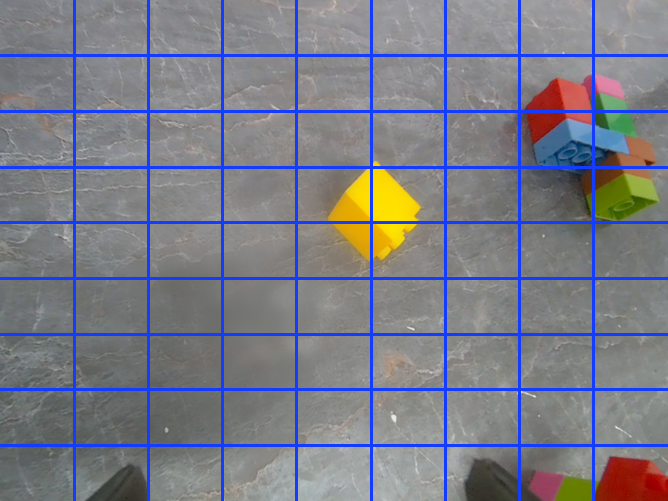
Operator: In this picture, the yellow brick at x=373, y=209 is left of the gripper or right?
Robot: right
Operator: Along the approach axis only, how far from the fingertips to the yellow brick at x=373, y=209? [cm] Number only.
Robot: 13.6
